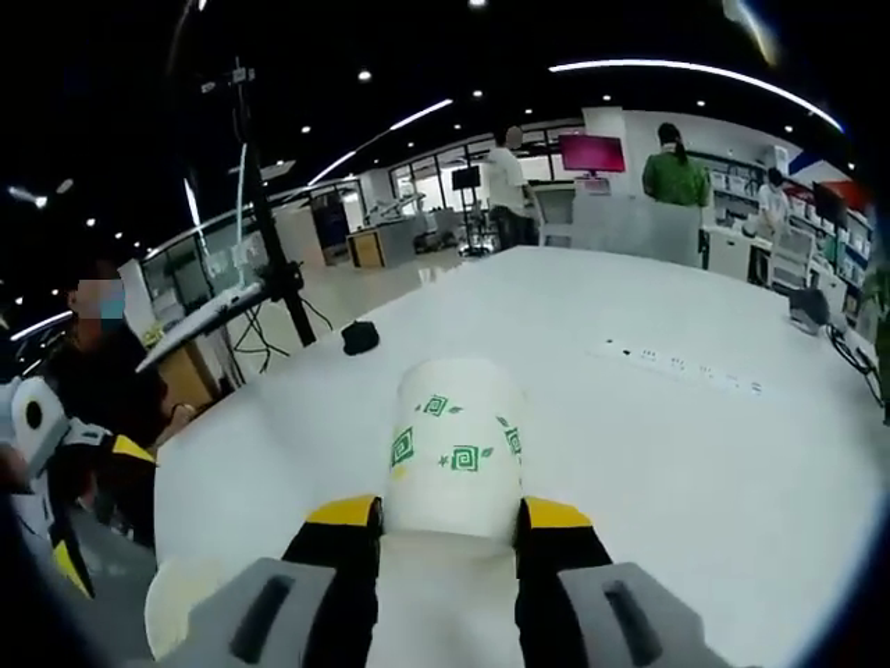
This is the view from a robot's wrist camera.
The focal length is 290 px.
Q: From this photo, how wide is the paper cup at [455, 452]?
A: I'd say 0.050 meters.
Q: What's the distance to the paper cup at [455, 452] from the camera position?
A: About 0.095 meters from the camera.
